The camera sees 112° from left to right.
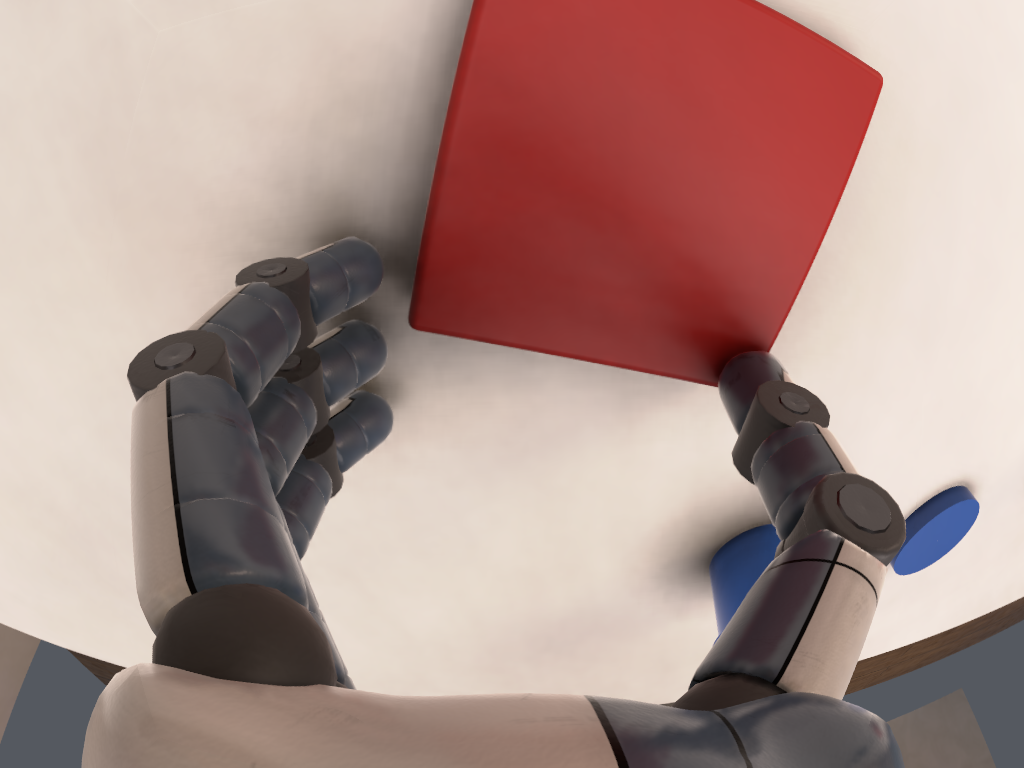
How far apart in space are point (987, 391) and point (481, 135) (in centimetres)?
24.4

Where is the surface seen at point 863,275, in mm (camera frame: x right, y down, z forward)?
(112, -35, 138)

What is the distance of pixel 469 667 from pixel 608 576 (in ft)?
0.364

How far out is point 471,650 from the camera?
0.825 feet

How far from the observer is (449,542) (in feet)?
0.645

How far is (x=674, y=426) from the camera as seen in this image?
0.168 m

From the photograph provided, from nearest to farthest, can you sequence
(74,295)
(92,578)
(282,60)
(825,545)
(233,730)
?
1. (233,730)
2. (825,545)
3. (282,60)
4. (74,295)
5. (92,578)

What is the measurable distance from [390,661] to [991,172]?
1.166 feet

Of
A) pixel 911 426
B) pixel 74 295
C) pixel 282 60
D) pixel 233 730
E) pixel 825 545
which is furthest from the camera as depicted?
pixel 911 426

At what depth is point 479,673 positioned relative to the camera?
0.885 feet

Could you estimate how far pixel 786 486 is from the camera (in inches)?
3.74

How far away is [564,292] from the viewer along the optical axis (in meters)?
0.123

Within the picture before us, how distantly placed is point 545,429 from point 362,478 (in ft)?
0.216

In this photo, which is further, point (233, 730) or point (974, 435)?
point (974, 435)

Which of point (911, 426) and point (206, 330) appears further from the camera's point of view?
point (911, 426)

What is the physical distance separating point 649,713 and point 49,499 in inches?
11.00

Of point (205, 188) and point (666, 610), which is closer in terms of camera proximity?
point (205, 188)

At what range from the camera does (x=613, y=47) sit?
0.297 feet

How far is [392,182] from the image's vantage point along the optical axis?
11.9 cm

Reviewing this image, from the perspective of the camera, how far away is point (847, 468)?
0.092 meters

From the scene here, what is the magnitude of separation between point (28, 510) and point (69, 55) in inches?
9.00

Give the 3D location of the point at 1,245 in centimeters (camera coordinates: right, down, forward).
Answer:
(-17.3, -4.7, 11.2)

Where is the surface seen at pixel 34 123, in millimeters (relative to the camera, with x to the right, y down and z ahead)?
(-140, -77, 94)
